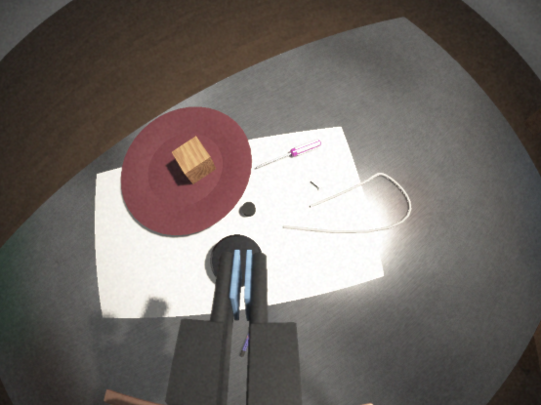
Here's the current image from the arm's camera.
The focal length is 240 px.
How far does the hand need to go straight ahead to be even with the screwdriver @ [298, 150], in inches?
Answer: Approximately 12.9 inches.
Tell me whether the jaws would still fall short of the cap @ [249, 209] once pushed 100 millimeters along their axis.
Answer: Yes.
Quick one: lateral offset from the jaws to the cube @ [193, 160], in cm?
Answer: 10.5 centimeters to the left.
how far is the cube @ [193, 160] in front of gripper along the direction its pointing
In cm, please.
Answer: Approximately 27.5 centimeters.
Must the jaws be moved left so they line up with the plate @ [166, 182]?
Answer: Yes.
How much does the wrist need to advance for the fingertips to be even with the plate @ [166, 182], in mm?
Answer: Approximately 292 millimeters.
